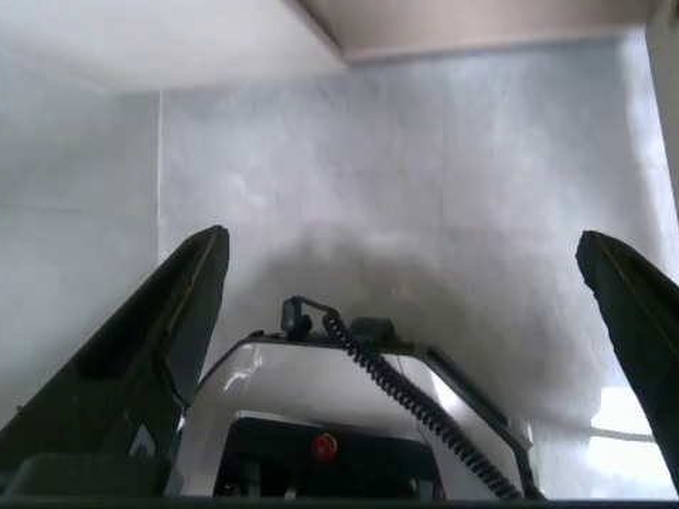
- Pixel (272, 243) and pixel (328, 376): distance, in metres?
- 0.37 m
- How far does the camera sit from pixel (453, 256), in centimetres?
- 73 cm
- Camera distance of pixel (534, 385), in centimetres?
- 69 cm
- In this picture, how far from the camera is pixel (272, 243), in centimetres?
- 86 cm
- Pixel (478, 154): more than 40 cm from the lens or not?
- yes
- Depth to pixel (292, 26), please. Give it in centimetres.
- 55 cm
